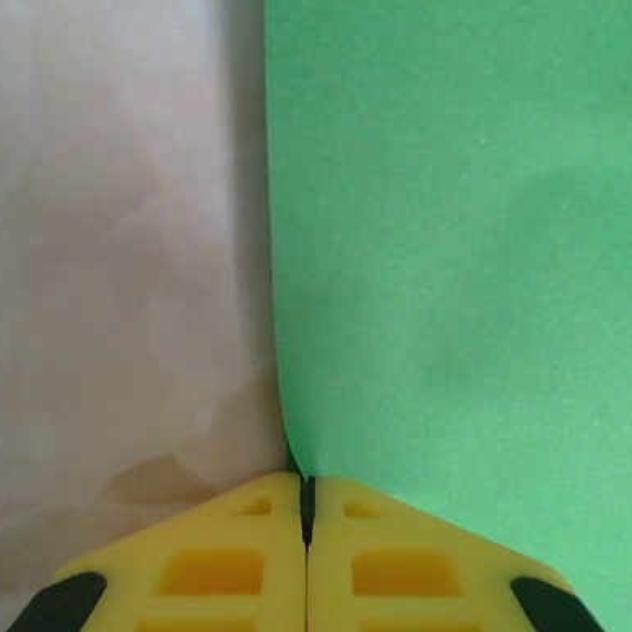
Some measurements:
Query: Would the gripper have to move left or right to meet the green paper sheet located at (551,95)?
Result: Right
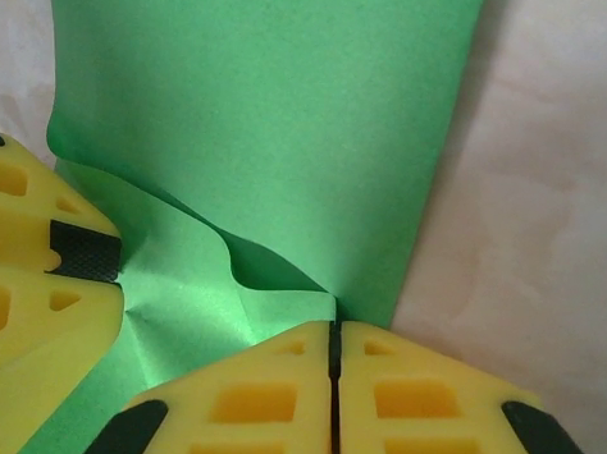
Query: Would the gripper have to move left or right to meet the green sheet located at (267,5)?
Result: Left
